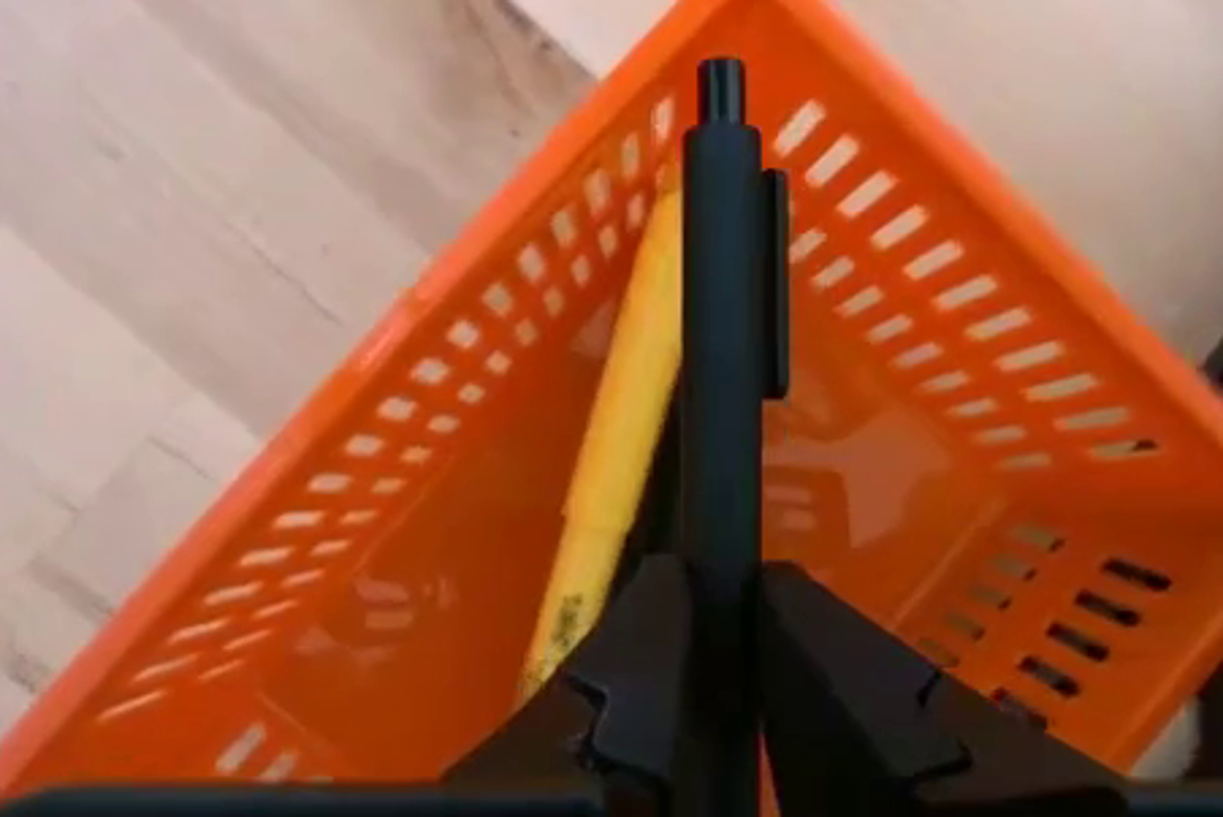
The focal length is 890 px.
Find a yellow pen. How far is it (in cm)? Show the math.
Location: (603, 468)
Edge pixels: (583, 430), (656, 451)
Span in the image = sqrt((656 - 583)**2 + (451 - 430)**2) = 76 px
Physical span ~ 1.1 cm
Distance from the camera = focal length * physical span / span in the image = 890 * 1.1 / 76 = 12.9 cm
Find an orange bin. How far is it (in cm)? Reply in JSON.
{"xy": [926, 468], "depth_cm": 16.8}
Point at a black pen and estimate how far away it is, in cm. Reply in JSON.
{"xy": [722, 359], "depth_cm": 9.9}
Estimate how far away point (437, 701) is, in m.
0.162
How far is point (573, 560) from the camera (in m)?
0.125
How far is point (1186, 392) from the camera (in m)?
0.116
